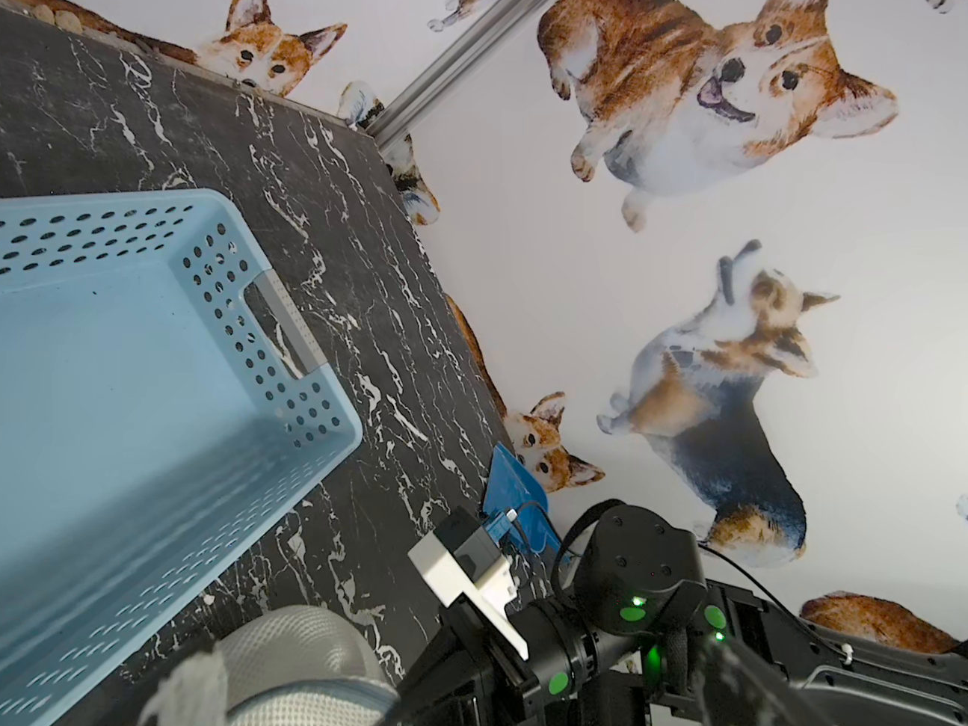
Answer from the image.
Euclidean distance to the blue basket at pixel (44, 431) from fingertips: 32.6 centimetres.
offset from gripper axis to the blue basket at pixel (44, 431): Left by 25.2 centimetres, down by 7.2 centimetres.
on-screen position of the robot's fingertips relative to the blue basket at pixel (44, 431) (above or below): Below.
